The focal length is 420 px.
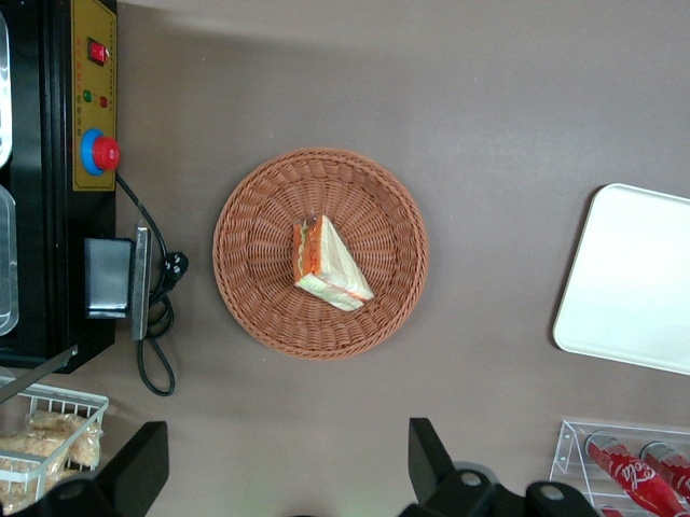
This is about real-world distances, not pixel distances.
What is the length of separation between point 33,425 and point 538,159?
83.8cm

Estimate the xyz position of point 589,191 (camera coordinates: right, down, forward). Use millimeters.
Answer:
(362, -110, 623)

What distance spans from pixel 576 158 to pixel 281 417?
1.963 ft

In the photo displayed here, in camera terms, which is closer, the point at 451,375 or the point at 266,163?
the point at 266,163

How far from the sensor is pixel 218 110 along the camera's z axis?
0.594m

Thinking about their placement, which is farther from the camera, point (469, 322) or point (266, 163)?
point (469, 322)

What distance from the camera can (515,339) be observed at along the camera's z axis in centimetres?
65.4

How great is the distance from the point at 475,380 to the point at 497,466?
0.511ft

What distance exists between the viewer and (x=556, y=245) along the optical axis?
634mm

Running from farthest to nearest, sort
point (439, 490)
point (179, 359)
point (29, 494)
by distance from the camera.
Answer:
1. point (179, 359)
2. point (29, 494)
3. point (439, 490)

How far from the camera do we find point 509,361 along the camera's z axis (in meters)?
0.658

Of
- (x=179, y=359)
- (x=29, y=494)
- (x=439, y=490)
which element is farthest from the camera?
(x=179, y=359)

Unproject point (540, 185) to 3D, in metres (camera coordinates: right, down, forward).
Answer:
(0.287, -0.117, 0.620)

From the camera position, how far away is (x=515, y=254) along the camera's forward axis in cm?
63.5

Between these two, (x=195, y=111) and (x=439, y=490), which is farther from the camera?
(x=195, y=111)

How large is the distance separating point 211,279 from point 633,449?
73.6cm

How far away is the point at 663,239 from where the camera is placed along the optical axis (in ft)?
2.080

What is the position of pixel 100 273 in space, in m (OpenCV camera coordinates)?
(-0.320, 0.011, 0.538)

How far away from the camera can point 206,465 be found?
2.200ft

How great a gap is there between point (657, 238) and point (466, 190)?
1.001ft

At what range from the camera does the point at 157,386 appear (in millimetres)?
648

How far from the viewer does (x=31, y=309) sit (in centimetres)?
47.5

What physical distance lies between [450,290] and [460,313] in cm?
4.2
